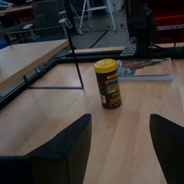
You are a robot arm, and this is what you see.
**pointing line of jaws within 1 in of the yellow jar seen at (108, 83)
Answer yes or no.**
No.

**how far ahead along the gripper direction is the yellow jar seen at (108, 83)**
Roughly 9.6 in.

